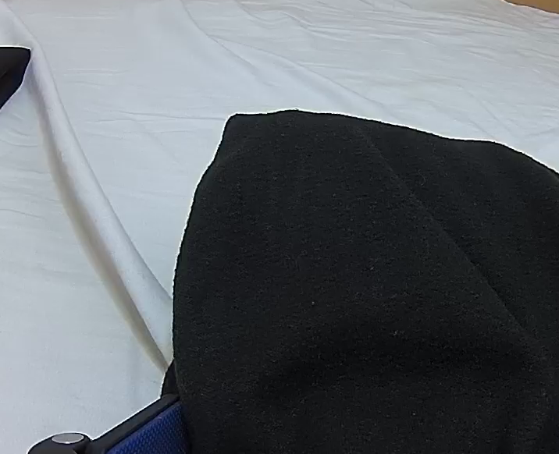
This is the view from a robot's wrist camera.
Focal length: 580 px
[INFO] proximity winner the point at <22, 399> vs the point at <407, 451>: point at <407, 451>
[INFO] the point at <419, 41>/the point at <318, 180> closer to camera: point at <318, 180>
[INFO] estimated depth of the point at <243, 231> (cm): 16.1
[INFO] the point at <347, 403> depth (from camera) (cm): 13.3
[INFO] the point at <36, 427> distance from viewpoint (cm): 15.0
